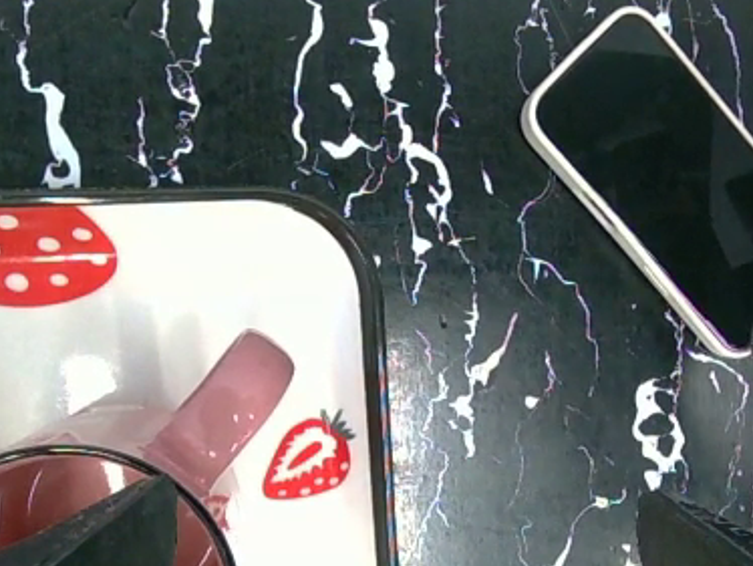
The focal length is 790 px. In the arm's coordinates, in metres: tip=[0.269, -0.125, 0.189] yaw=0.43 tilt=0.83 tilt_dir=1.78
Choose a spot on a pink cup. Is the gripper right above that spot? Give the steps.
Pink cup: pixel (93, 454)
Going straight down, the gripper lands at: (314, 420)
Gap right in the image: about -0.066 m
Gap up in the image: about 0.003 m
Image right, in the arm's axes = (cos(yaw), sin(yaw)) = (cos(0.43), sin(0.43)) = (0.909, 0.417)
Image up, in the arm's axes = (-sin(yaw), cos(yaw)) = (-0.417, 0.909)
Move = gap right * image right + gap up * image up = -0.066 * (0.909, 0.417) + 0.003 * (-0.417, 0.909) = (-0.061, -0.025) m
New position = tip + move = (0.269, -0.125) + (-0.061, -0.025) = (0.208, -0.150) m
Length of the move = sqrt((-0.061)^2 + (-0.025)^2) = 0.066 m
Lined up (within 0.02 m)? 0.066 >= 0.02, so no
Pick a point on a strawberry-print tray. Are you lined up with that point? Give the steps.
Strawberry-print tray: pixel (19, 311)
Going straight down, the gripper lands at: (314, 420)
Gap right in the image: about -0.111 m
Gap up in the image: about 0.042 m
Image right, in the arm's axes = (cos(yaw), sin(yaw)) = (cos(0.43), sin(0.43)) = (0.909, 0.417)
Image up, in the arm's axes = (-sin(yaw), cos(yaw)) = (-0.417, 0.909)
Move = gap right * image right + gap up * image up = -0.111 * (0.909, 0.417) + 0.042 * (-0.417, 0.909) = (-0.118, -0.008) m
New position = tip + move = (0.269, -0.125) + (-0.118, -0.008) = (0.151, -0.133) m
Length of the move = sqrt((-0.118)^2 + (-0.008)^2) = 0.118 m
Lined up (within 0.02 m)? 0.118 >= 0.02, so no
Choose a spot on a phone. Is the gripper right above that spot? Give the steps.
Phone: pixel (627, 119)
Going straight down, the gripper lands at: (314, 420)
Gap right in the image: about 0.130 m
Gap up in the image: about 0.127 m
Image right, in the arm's axes = (cos(yaw), sin(yaw)) = (cos(0.43), sin(0.43)) = (0.909, 0.417)
Image up, in the arm's axes = (-sin(yaw), cos(yaw)) = (-0.417, 0.909)
Move = gap right * image right + gap up * image up = 0.130 * (0.909, 0.417) + 0.127 * (-0.417, 0.909) = (0.065, 0.170) m
New position = tip + move = (0.269, -0.125) + (0.065, 0.170) = (0.334, 0.045) m
Length of the move = sqrt(0.065^2 + 0.170^2) = 0.182 m
Lined up (within 0.02 m)? 0.182 >= 0.02, so no
